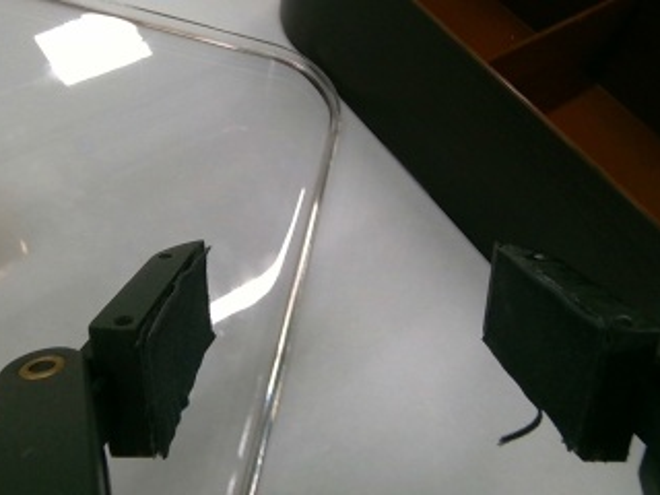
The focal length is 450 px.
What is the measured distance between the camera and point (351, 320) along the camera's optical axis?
0.539ft

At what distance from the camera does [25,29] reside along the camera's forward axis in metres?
0.198

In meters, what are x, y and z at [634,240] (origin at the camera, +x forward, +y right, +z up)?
(0.129, 0.086, 0.002)

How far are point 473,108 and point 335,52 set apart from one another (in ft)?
0.247

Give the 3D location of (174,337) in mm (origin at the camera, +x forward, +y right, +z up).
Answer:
(76, -27, -16)

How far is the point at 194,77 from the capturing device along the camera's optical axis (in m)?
0.202

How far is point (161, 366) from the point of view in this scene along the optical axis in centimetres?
7.1

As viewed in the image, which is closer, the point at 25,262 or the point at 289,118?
the point at 25,262

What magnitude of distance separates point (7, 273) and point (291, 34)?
0.162 metres

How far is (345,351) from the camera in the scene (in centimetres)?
15.9

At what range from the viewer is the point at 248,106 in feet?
0.653

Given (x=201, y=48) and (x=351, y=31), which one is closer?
(x=351, y=31)

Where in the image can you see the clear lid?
(77, 184)

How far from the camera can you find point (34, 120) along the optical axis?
177 mm

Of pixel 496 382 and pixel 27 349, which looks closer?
pixel 27 349

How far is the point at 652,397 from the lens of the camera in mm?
65

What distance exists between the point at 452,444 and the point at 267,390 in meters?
0.065

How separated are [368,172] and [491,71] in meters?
0.068
